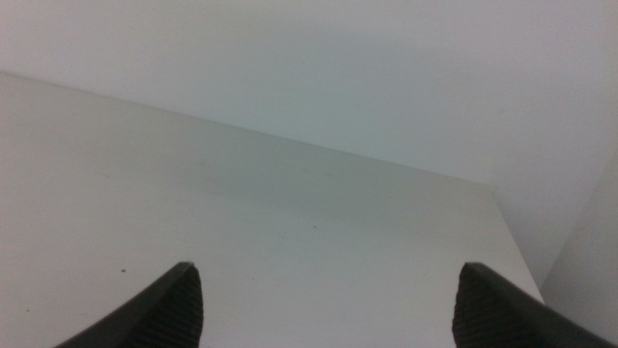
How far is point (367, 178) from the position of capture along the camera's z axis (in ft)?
1.91

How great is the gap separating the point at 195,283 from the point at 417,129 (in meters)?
0.55

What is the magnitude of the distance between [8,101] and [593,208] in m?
0.79

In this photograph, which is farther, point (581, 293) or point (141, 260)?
point (581, 293)

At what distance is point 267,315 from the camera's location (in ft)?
1.11

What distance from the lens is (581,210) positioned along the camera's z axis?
2.059 ft

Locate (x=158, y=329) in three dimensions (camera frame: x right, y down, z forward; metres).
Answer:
(-0.030, 0.032, 0.089)

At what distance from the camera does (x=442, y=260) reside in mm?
448

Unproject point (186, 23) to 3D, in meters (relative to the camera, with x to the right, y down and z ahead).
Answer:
(-0.169, -0.207, 0.609)

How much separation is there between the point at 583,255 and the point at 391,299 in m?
0.38

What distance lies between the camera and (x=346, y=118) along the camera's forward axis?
0.63 meters

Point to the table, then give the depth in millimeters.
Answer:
[241,222], 434 millimeters

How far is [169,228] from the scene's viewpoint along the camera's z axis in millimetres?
405

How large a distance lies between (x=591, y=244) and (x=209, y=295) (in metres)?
0.52

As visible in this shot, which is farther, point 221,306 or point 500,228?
point 500,228

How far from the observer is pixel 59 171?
448 millimetres

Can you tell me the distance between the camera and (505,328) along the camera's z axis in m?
0.09
